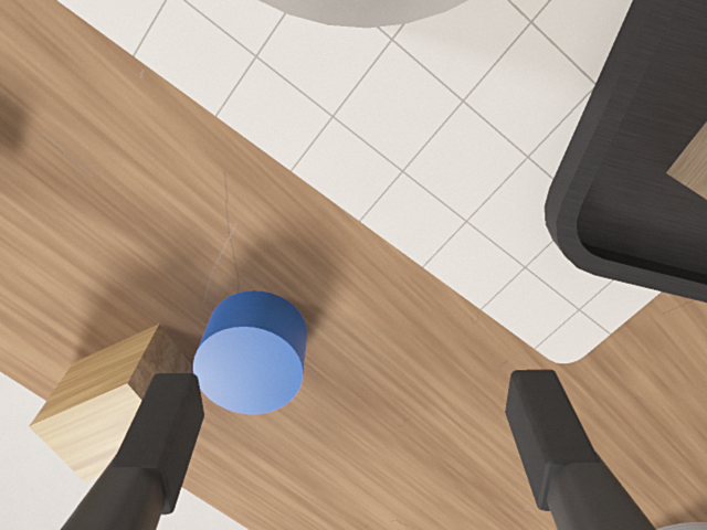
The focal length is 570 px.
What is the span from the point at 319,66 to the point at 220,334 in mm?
99

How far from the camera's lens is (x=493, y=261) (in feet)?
0.730

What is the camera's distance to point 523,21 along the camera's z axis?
183 mm

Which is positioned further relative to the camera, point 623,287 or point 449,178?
point 623,287

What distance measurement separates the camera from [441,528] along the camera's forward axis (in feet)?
0.967

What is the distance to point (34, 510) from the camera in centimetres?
165.8

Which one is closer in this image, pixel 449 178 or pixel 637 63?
pixel 637 63

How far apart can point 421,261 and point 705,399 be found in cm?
14.8

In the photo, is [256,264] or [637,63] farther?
[256,264]

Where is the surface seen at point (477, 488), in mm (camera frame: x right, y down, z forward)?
(61, 110, 282)

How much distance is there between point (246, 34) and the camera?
184 mm

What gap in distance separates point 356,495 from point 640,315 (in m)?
0.157

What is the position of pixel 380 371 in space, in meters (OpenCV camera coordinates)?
(0.012, 0.046, 0.248)

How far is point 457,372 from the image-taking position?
0.248 meters

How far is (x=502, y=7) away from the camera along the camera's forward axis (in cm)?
18.1

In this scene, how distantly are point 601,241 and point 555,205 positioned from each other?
29 millimetres

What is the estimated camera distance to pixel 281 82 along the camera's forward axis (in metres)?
0.191
